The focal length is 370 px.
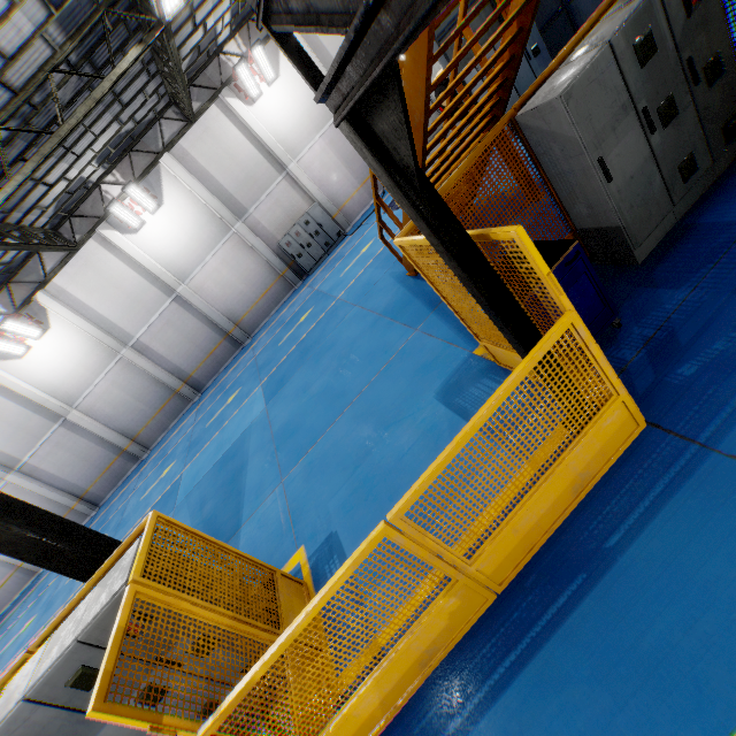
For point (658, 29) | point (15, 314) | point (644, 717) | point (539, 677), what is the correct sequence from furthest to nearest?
point (15, 314), point (658, 29), point (539, 677), point (644, 717)

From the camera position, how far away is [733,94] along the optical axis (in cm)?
415

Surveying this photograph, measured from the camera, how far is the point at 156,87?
1406 cm

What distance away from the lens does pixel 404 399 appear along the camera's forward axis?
6.10 meters

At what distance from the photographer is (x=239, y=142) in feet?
55.8

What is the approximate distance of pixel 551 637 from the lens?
9.10 feet

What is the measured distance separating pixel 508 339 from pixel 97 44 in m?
13.6

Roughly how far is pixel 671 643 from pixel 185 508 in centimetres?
1065

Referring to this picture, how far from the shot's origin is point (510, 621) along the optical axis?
3.03m

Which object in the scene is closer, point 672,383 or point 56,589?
point 672,383

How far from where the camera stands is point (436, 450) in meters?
4.85

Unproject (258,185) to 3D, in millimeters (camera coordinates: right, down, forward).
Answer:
(-5297, -8792, 17750)

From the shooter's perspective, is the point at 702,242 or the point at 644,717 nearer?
the point at 644,717

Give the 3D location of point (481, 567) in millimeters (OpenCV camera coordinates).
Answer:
(945, 1665, 3070)

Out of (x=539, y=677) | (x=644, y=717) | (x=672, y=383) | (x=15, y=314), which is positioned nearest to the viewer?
(x=644, y=717)

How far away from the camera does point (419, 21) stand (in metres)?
1.26

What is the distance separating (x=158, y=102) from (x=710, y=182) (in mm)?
18503

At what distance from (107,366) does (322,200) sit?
13.3 m

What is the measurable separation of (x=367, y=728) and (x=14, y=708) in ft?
10.6

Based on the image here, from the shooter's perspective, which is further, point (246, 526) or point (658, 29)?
point (246, 526)

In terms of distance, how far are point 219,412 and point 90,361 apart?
8.22 metres

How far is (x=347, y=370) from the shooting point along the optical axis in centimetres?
839

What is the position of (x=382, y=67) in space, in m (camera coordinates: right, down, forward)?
(0.06, -1.28, 1.57)
